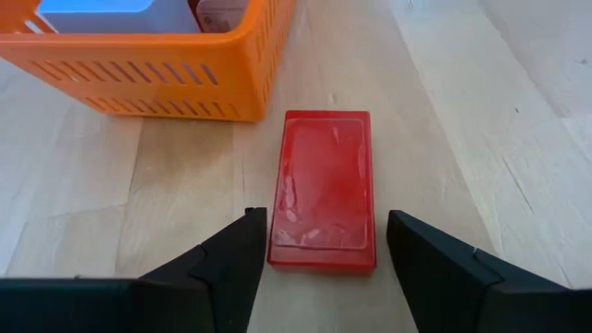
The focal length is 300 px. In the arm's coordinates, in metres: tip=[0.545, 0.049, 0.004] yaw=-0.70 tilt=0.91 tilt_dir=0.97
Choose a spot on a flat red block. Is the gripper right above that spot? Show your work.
Flat red block: at (322, 190)
Spot straight below the gripper: (326, 221)
Gap right in the picture ≈ 0.000 m
Gap up in the picture ≈ 0.008 m
Picture right, in the arm's axes = (cos(yaw), sin(yaw)) = (cos(-0.70), sin(-0.70)) = (0.765, -0.644)
Picture up, in the arm's axes = (-sin(yaw), cos(yaw)) = (0.644, 0.765)
Move = gap right × picture right + gap up × picture up = 0.000 × (0.765, -0.644) + 0.008 × (0.644, 0.765) = (0.005, 0.006) m
Target = tip + move = (0.545, 0.049) + (0.005, 0.006) = (0.550, 0.055) m
Distance to move = √(0.005² + 0.006²) = 0.008 m
Lined up (within 0.02 m)? 0.008 < 0.02, so yes
